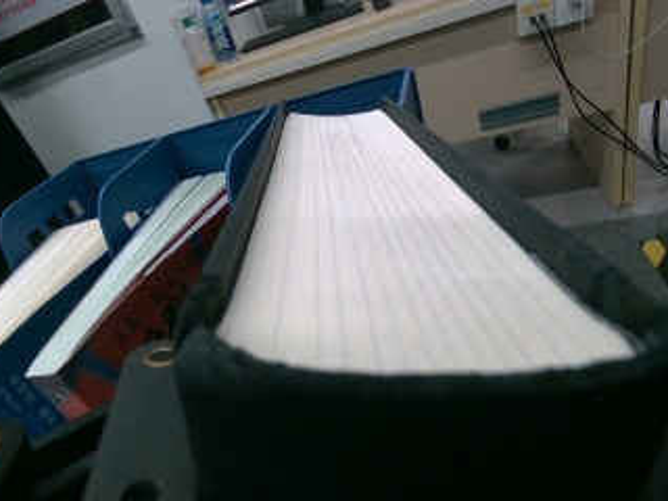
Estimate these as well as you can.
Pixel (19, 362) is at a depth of 0.7ft.
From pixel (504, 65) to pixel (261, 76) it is 2.3ft.
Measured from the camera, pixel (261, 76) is 4.4ft away.
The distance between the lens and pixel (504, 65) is 4.2ft.
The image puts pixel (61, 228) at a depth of 1.0ft.
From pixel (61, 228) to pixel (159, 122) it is 4.4ft.
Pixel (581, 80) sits 4.1ft from the camera.
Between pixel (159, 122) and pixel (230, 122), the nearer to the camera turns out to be pixel (230, 122).
